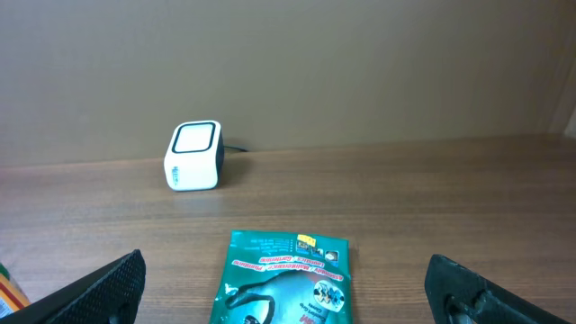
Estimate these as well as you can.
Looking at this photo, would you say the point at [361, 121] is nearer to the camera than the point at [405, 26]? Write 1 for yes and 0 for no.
0
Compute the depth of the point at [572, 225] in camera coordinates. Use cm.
36.2 cm.
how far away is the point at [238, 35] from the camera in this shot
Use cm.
54.3 cm.
